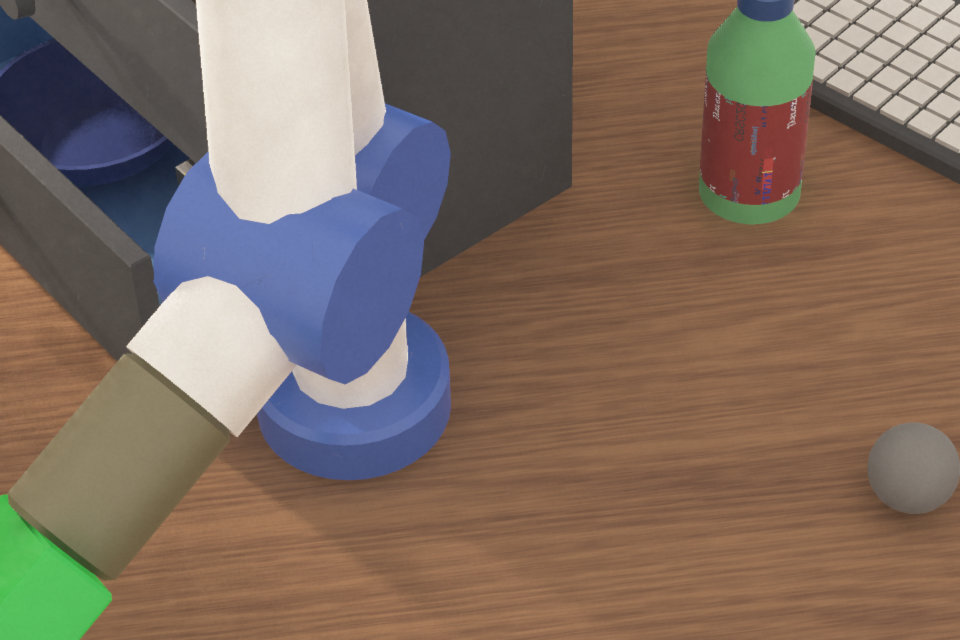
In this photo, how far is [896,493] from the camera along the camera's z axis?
1.106 m

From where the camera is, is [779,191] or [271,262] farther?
[779,191]

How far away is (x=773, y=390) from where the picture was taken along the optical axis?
1.189 metres

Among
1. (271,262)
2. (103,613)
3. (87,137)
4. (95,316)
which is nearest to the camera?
(271,262)

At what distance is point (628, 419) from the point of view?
1178mm

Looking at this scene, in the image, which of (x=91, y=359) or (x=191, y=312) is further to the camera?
(x=91, y=359)

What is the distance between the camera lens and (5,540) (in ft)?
3.008

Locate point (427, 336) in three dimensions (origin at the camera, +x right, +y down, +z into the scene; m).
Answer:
(-0.027, 0.009, 1.174)

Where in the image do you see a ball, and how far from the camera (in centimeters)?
(913, 468), 109.9 centimeters

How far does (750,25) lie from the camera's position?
119.6 cm

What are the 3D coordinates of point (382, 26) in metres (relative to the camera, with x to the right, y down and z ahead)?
(-0.048, -0.144, 1.115)

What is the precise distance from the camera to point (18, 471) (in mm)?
1163

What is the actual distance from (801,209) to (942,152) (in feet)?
0.290

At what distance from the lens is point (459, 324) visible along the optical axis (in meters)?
1.228

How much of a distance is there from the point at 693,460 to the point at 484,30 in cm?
24.5

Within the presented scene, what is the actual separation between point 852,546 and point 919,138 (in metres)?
0.292

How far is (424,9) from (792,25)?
0.673 ft

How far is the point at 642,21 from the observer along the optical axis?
1.403m
